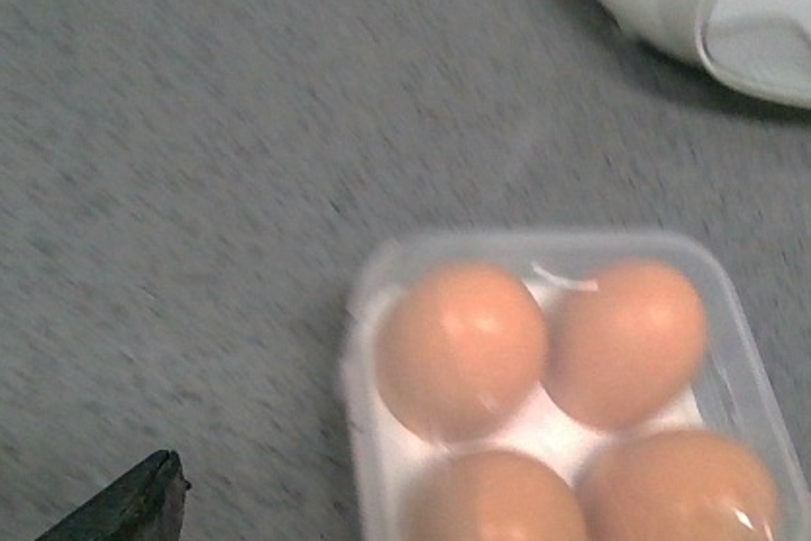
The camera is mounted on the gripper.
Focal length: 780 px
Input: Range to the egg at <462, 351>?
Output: 17.4 centimetres
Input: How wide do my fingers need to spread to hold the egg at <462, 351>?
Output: 3.7 centimetres
